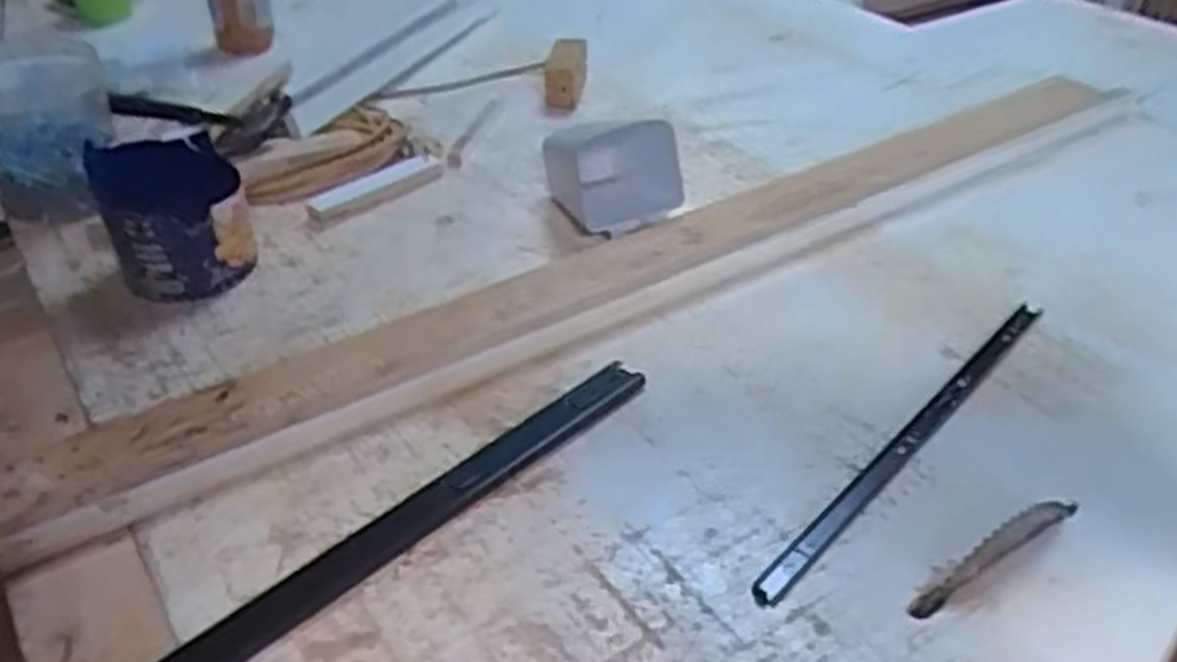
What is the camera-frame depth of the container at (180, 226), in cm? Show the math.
Opposite edges: (152, 140), (199, 299)
Actual size across the view ≈ 15.9 cm
Size in pixels = sqrt((199 - 152)^2 + (299 - 140)^2) = 166 px
Focal length ≈ 1030 px
Distance = focal length * actual size / size in pixels = 1030 * 15.9 / 166 = 98.7 cm
